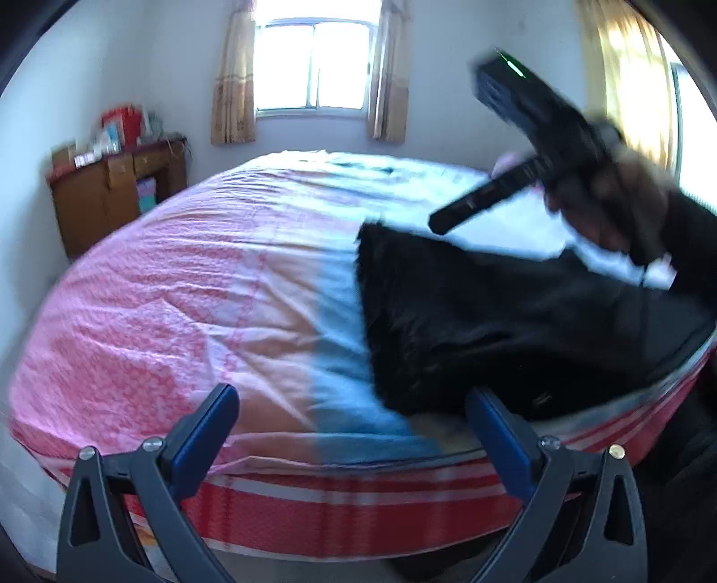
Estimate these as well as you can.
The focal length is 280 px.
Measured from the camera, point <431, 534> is 10 centimeters away.
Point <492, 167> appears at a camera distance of 218 centimeters.
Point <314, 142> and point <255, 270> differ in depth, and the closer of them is point <255, 270>.
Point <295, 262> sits 22 centimeters from the camera.
